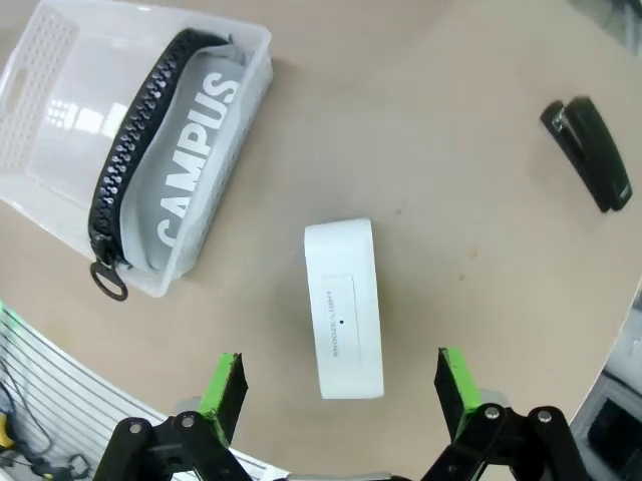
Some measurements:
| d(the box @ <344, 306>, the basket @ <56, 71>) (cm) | 41.4 |
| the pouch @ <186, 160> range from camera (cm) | 27.1 |
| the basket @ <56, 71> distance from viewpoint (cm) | 30.8 |
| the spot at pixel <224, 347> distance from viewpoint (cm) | 33.0 |
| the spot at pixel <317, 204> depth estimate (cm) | 31.2 |
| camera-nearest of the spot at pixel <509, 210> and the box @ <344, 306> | box @ <344, 306> |
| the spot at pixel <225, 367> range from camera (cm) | 12.8 |
